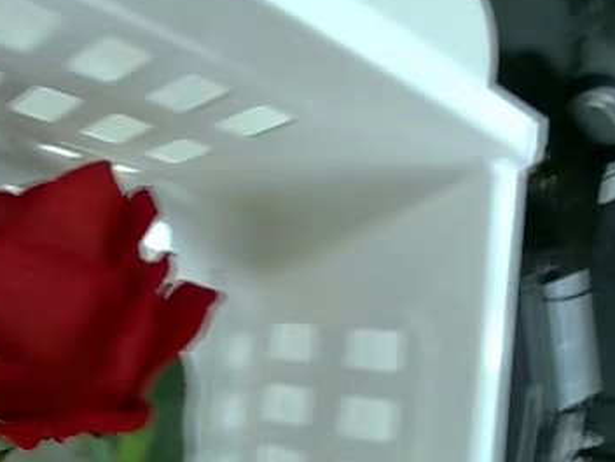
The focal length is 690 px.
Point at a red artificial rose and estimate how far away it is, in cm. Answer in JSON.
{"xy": [56, 308], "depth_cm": 16.0}
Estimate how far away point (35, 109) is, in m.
0.21
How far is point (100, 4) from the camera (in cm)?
15.4
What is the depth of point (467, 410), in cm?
22.4
